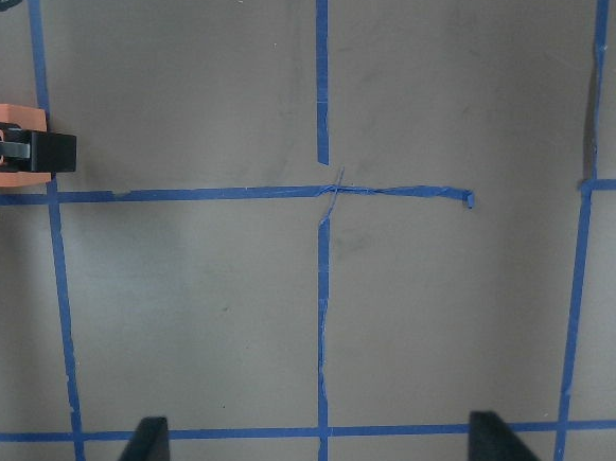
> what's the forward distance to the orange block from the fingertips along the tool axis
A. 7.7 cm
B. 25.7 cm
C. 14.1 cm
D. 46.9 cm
B
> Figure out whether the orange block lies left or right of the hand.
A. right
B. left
B
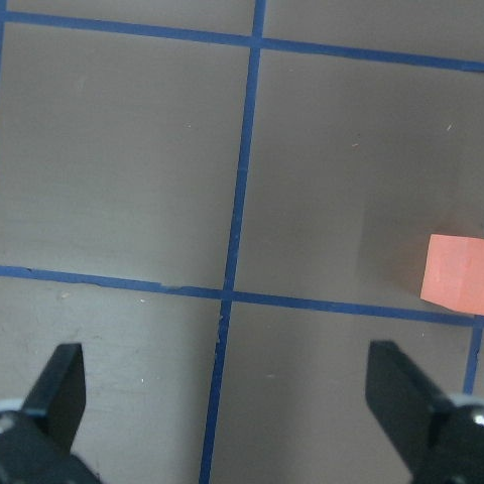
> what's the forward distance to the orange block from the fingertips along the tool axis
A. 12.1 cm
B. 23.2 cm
B
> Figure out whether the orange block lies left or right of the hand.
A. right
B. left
A
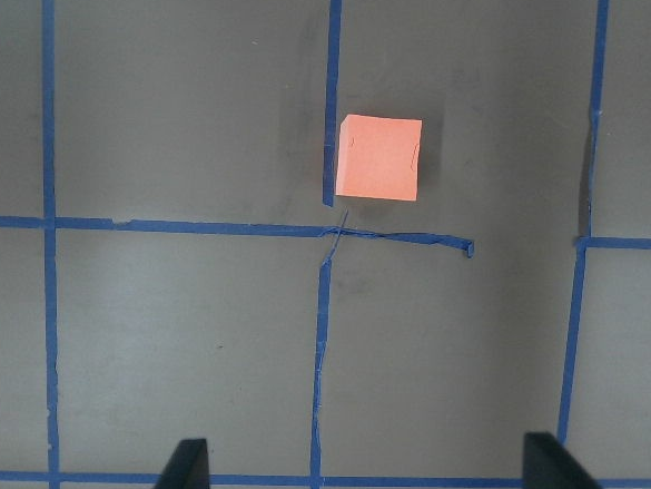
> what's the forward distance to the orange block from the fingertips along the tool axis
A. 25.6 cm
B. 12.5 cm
A
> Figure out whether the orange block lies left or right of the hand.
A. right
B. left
A
